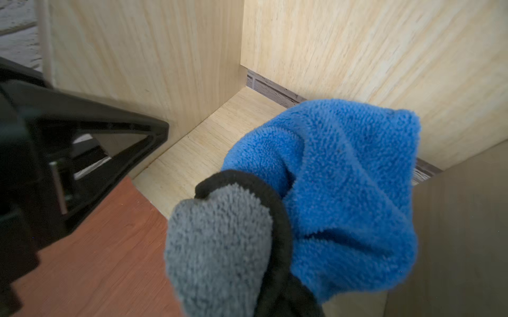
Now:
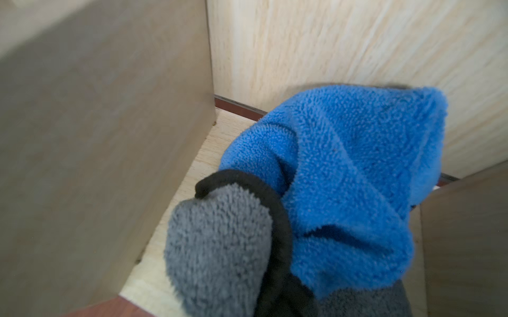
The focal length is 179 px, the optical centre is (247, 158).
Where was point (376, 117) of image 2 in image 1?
moved
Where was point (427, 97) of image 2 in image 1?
moved
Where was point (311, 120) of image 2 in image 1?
moved
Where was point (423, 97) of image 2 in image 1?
moved
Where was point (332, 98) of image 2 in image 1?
moved
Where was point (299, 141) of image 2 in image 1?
moved
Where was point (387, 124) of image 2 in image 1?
moved
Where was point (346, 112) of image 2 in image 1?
moved
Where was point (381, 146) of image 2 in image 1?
moved
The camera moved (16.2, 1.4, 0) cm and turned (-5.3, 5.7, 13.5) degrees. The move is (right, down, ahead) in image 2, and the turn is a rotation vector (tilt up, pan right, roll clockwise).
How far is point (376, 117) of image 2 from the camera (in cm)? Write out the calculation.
In image 1: it moved, so can't triangulate
Estimated depth ≈ 7.3 cm
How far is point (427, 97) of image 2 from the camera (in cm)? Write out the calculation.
In image 1: it moved, so can't triangulate
Estimated depth ≈ 6.7 cm
